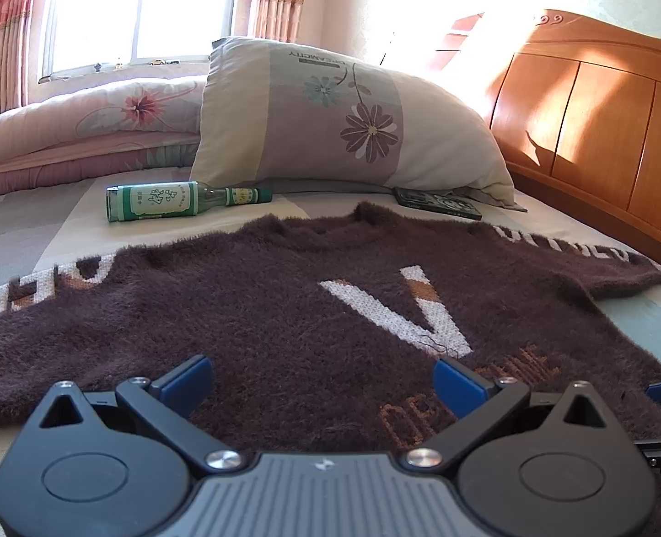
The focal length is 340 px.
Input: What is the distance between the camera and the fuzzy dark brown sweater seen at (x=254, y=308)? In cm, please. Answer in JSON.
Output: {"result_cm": 24.2}
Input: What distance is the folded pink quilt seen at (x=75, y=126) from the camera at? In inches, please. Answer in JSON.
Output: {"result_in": 19.2}
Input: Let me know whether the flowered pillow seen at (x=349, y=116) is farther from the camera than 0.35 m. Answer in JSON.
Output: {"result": true}
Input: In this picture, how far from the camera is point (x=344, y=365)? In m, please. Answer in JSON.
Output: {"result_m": 0.199}
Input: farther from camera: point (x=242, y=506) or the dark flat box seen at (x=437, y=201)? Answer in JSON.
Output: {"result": "dark flat box seen at (x=437, y=201)"}
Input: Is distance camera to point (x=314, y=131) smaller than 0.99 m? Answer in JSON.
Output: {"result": true}
